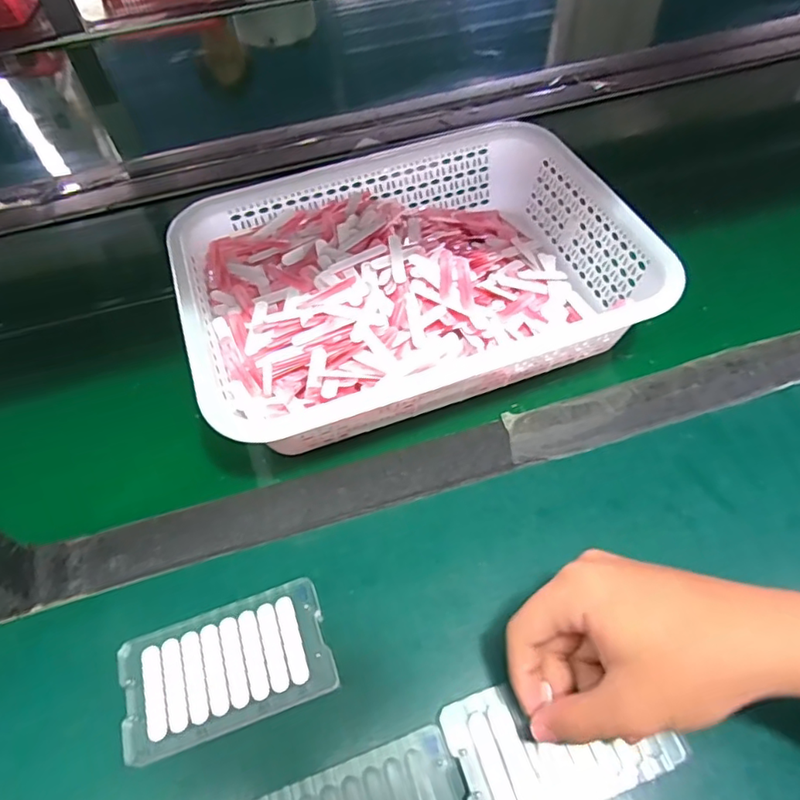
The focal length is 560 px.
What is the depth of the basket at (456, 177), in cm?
47.9
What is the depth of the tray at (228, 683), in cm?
34.1
